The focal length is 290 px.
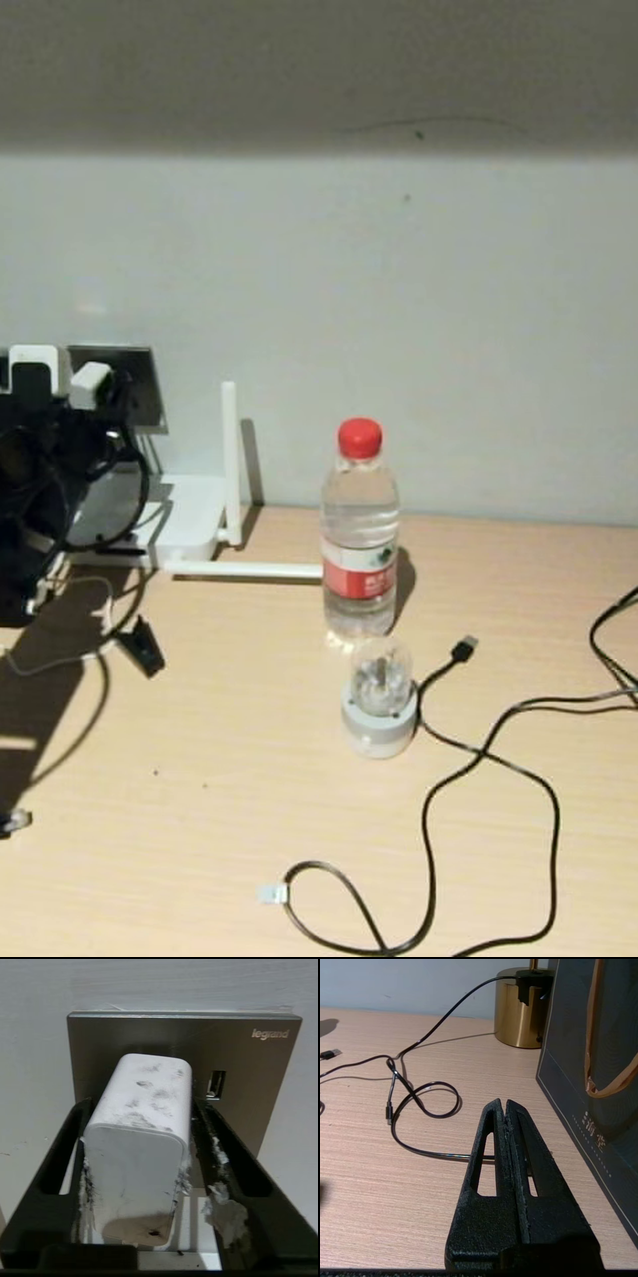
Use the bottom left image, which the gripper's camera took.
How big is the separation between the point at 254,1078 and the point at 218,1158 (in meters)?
0.049

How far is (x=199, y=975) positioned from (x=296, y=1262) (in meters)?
0.099

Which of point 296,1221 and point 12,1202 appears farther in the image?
point 12,1202

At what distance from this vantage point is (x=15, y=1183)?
0.156 meters

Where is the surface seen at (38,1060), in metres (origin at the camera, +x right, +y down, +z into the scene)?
(-0.054, -0.026, 0.124)

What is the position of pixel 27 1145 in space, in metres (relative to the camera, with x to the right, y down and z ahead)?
(-0.070, 0.015, 0.145)

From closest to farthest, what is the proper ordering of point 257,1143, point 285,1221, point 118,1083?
point 285,1221 < point 118,1083 < point 257,1143

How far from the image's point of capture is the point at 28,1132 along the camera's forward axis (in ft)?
0.463

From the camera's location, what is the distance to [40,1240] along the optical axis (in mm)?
63

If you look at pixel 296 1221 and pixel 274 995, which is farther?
pixel 274 995

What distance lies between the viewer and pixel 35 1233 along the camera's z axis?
0.064 m

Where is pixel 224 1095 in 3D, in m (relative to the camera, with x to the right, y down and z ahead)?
(0.028, -0.010, 0.130)

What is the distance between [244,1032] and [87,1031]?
0.061 meters

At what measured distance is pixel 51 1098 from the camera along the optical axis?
0.133 metres

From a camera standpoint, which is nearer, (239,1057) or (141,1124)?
(141,1124)

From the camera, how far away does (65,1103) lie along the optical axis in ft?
0.441

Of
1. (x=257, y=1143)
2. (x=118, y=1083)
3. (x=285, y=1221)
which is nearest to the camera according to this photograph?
(x=285, y=1221)

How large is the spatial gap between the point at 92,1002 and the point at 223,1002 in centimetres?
5.2

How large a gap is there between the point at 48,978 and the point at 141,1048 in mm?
46

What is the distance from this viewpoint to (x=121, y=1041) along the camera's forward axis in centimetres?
11.6

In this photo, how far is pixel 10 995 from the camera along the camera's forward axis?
11.1 centimetres

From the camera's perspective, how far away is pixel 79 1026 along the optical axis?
4.41 inches

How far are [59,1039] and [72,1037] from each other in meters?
0.010
